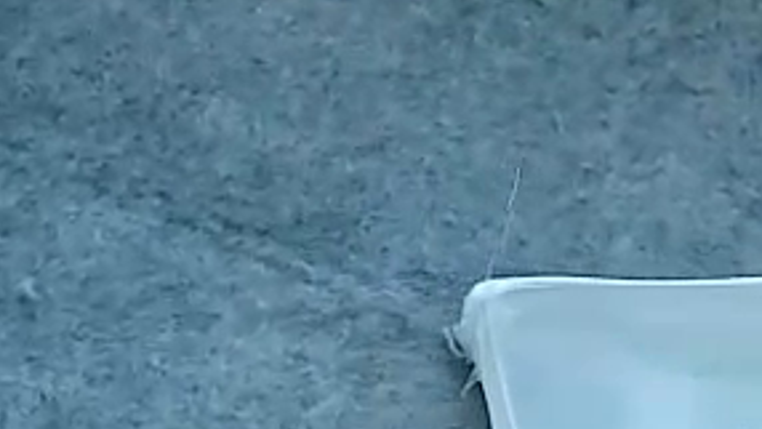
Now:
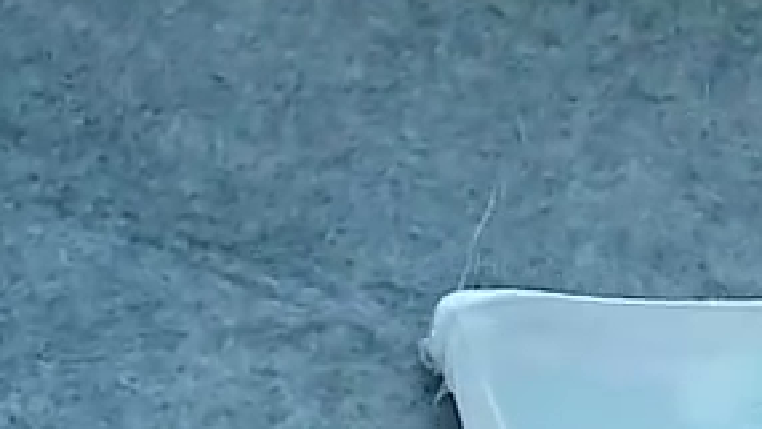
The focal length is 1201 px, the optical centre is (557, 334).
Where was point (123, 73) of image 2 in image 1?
[163, 54]
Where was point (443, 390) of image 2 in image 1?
[472, 379]
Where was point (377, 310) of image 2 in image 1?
[410, 297]
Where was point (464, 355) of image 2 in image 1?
[489, 346]
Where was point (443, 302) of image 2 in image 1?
[474, 290]
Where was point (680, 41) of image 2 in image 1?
[722, 35]
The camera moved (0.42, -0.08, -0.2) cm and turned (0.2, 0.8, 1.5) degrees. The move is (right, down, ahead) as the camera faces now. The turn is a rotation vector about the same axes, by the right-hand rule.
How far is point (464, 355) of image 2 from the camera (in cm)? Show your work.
Same point in image 1: (489, 346)
Lens distortion: small
Corrected for the turn = (489, 346) rotated by (-0.2, -0.8, -1.5) degrees = (473, 352)
Disparity in x = 473 - 464 = 9 px, too small to triangulate
Depth by eye ≈ 28.7 cm
